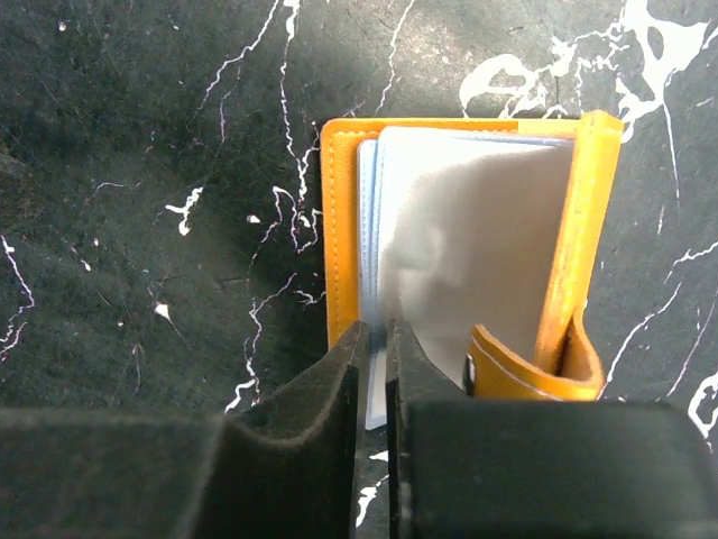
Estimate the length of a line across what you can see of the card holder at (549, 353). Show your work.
True size ≈ 7.6 cm
Opposite edges: (325, 256), (595, 256)
Size in the image = 595 − 325 = 270 px
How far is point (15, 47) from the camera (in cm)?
12.5
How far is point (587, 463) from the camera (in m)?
0.031
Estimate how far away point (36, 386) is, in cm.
16.0
